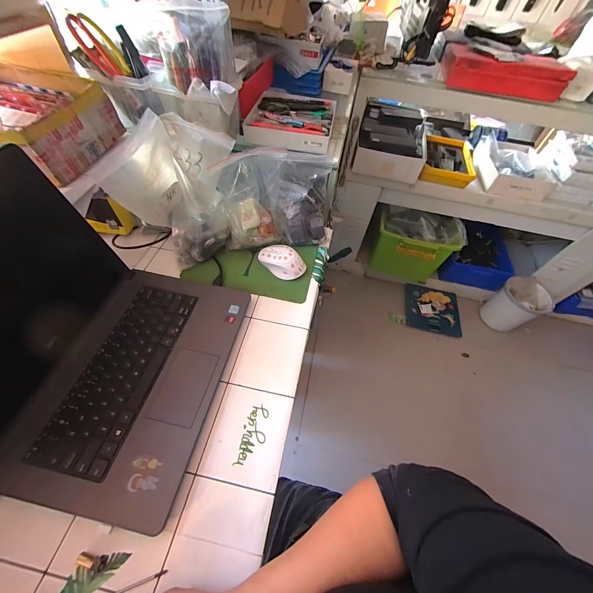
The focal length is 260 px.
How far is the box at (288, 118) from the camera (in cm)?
55.8
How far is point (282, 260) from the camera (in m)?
0.516
